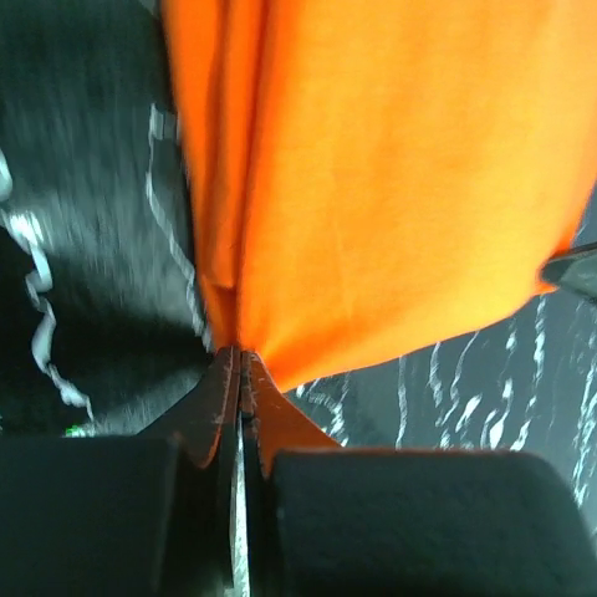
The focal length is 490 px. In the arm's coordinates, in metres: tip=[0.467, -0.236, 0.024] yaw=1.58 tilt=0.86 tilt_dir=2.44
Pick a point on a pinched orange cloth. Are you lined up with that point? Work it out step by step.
Pinched orange cloth: pixel (393, 156)
Going straight down, the gripper lands at: (241, 366)
Error right in the picture ≈ 0.061 m
Error up in the picture ≈ 0.063 m
Picture right, in the arm's axes = (cos(yaw), sin(yaw)) = (cos(1.58), sin(1.58)) = (-0.009, 1.000)
Picture up, in the arm's axes = (-sin(yaw), cos(yaw)) = (-1.000, -0.009)
Move = error right × picture right + error up × picture up = 0.061 × (-0.009, 1.000) + 0.063 × (-1.000, -0.009) = (-0.064, 0.060) m
Goal = tip + move = (0.467, -0.236) + (-0.064, 0.060) = (0.403, -0.176) m
Distance to move = √((-0.064)² + 0.060²) = 0.088 m
Lined up (within 0.02 m)? 0.088 ≥ 0.02, so no
